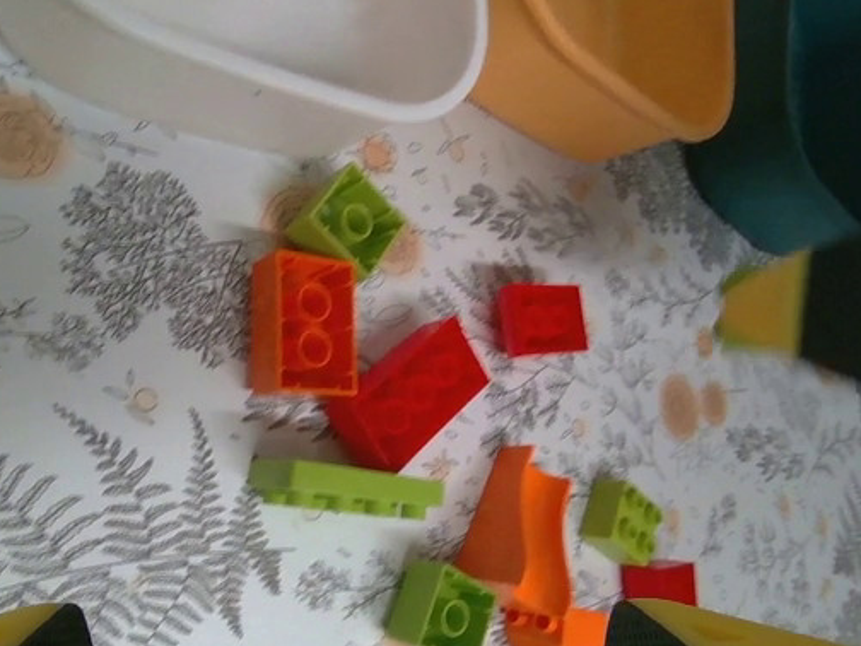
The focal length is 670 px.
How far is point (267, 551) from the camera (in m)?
0.234
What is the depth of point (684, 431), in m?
0.391
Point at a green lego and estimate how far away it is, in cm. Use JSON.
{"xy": [351, 224], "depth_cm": 25.1}
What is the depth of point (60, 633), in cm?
8.5
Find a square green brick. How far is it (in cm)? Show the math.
Pixel: (441, 610)
Opposite edges: (399, 593), (488, 629)
Apparent span = √((488 - 399)² + (629 - 593)²) = 96 px
Physical span ≈ 3.7 cm
Depth = focal length × physical span / apparent span = 670 × 3.7 / 96 = 25.8 cm
